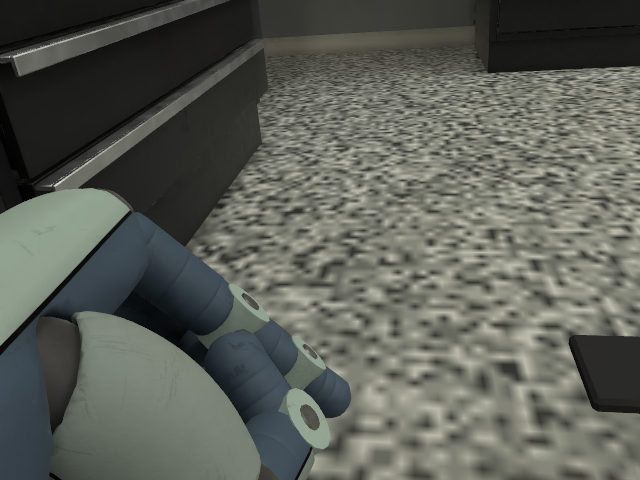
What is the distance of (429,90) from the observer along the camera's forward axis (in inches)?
87.95

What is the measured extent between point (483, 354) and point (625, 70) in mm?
1942

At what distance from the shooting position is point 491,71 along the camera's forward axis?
2411mm

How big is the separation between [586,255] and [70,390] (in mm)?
1111

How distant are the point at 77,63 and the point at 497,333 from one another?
72.1 cm

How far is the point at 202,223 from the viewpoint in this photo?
130.6 centimetres

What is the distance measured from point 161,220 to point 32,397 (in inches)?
41.84

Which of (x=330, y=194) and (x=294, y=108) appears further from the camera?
(x=294, y=108)

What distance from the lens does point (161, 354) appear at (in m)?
0.081

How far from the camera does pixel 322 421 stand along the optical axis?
0.404 feet

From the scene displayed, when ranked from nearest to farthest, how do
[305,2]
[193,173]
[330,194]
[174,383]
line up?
[174,383]
[193,173]
[330,194]
[305,2]

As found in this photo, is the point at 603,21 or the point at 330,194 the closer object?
the point at 330,194

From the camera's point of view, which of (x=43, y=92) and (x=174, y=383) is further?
(x=43, y=92)

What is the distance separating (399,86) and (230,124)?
1081 millimetres

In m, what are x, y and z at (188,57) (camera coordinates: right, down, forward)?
(-0.267, -0.370, 1.150)

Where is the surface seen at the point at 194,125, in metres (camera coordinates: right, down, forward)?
(-0.261, -0.239, 1.182)

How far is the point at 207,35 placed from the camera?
1.255 metres

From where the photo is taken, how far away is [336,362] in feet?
2.757

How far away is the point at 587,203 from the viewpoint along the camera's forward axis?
1.243 meters

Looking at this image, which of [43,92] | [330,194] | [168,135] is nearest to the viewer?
[43,92]

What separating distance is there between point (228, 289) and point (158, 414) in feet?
0.182

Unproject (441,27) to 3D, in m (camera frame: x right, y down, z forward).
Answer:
(0.640, -1.120, 2.990)

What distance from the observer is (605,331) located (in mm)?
855
